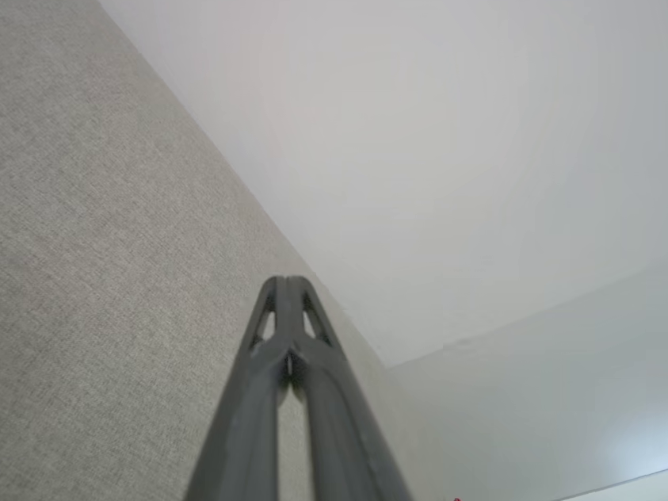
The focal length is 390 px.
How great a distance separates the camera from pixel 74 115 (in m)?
0.239

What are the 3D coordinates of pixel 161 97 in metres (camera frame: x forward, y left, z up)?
(0.361, 0.170, 0.151)

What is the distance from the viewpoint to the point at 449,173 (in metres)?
0.657

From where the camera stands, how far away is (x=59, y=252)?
187 millimetres

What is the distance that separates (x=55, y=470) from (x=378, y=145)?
0.570 meters

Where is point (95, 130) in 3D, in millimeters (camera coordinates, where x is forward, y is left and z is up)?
(250, 165, 83)

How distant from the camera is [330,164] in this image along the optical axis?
0.638 meters

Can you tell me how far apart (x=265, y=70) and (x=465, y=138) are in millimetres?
322

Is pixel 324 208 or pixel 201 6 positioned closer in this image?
pixel 201 6

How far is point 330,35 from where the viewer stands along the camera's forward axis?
1.720ft

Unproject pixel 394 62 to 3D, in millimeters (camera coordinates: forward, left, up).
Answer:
(548, -85, 266)

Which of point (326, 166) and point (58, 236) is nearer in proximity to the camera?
point (58, 236)

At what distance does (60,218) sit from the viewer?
0.195 m

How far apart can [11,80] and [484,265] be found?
2.482 ft

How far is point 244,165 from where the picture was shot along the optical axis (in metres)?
0.626

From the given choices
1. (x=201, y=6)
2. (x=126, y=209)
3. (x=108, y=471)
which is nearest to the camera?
(x=108, y=471)

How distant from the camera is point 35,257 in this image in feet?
0.570

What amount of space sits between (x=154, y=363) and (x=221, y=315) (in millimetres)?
74

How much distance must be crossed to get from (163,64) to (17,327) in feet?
1.605

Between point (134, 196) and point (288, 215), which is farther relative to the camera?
point (288, 215)

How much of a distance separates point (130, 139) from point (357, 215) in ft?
1.516

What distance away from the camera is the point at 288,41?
527 mm

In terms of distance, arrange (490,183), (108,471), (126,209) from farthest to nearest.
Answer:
(490,183), (126,209), (108,471)
